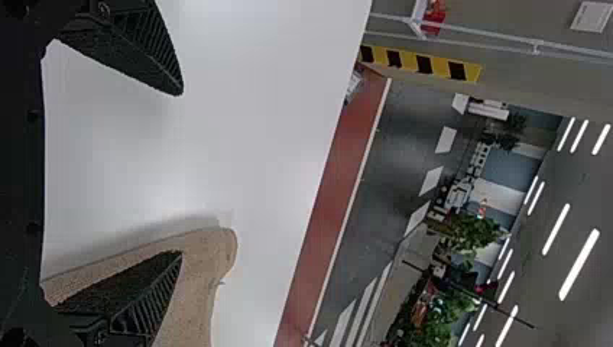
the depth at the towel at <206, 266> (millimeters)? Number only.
329
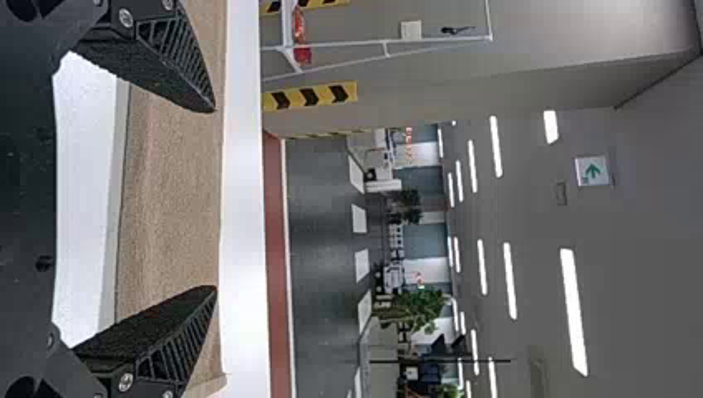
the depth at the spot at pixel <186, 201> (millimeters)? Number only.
413
